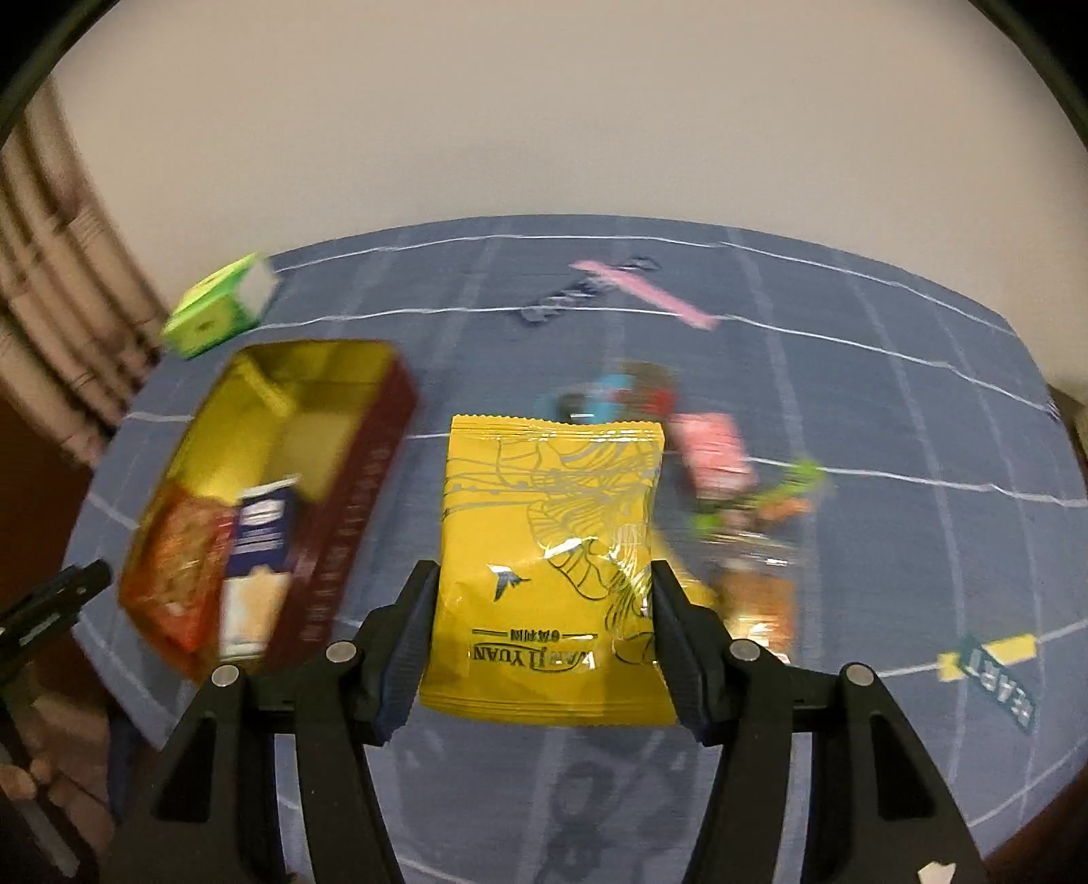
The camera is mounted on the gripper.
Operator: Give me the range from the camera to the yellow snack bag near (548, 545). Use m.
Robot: 0.11
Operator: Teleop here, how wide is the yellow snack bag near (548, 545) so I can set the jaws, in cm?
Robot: 6
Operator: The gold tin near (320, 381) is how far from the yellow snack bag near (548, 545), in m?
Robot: 0.28
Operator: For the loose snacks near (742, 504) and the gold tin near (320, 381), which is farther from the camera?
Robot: gold tin
